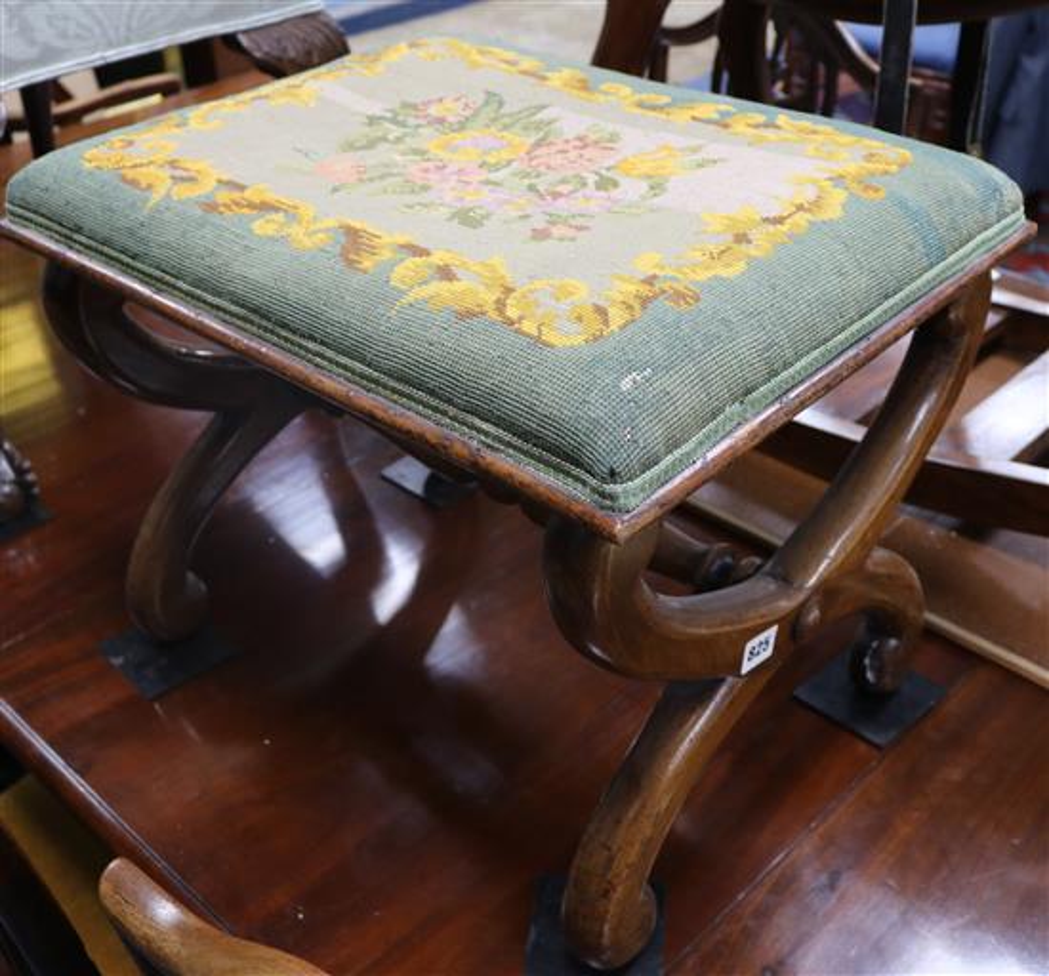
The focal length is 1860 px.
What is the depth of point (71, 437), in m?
1.772
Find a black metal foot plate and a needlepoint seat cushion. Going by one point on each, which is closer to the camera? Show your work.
Black metal foot plate: pixel (866, 704), depth: about 137.5 cm
Needlepoint seat cushion: pixel (527, 244), depth: about 107.1 cm
Compare the depths: 107.1 < 137.5
Closer: needlepoint seat cushion
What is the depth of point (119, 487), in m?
1.679
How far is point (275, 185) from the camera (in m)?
1.170
